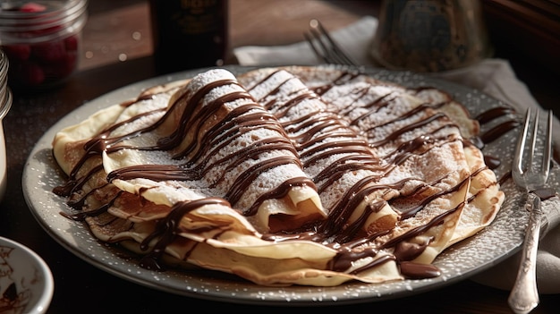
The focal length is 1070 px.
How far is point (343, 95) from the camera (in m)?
0.655
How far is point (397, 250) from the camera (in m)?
0.521
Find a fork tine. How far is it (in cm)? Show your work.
Pixel: (547, 148)
Endpoints: (545, 177), (550, 110)
Apparent size = √((550 − 545)² + (177 − 110)²) = 67 px
Actual size ≈ 3.7 cm
Distance from the camera = focal length × actual size ÷ apparent size = 1070 × 3.7 ÷ 67 = 59.1 cm
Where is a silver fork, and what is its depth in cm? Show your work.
Pixel: (326, 46)
Endpoints: (309, 21), (344, 64)
Apparent size = √((344 − 309)² + (64 − 21)²) = 55 px
Actual size ≈ 4.1 cm
Distance from the camera = focal length × actual size ÷ apparent size = 1070 × 4.1 ÷ 55 = 79.8 cm
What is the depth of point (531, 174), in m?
0.583
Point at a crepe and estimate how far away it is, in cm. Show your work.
Pixel: (282, 174)
Endpoints: (56, 160), (496, 182)
Apparent size = √((496 − 56)² + (182 − 160)²) = 441 px
Actual size ≈ 22.9 cm
Distance from the camera = focal length × actual size ÷ apparent size = 1070 × 22.9 ÷ 441 = 55.6 cm
